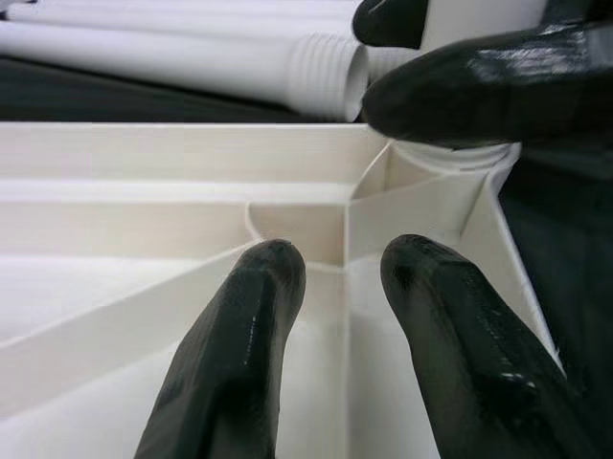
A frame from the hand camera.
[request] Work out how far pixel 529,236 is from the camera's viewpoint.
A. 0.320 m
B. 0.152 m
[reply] B
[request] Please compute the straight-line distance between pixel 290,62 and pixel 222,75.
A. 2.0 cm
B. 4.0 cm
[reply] B
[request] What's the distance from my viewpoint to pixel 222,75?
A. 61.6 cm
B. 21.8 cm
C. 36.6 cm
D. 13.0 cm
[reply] B
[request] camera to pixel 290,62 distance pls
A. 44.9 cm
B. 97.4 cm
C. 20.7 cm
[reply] C
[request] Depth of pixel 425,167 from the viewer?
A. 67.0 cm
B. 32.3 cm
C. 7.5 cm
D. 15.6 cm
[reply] D
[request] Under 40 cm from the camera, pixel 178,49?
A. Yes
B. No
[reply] A
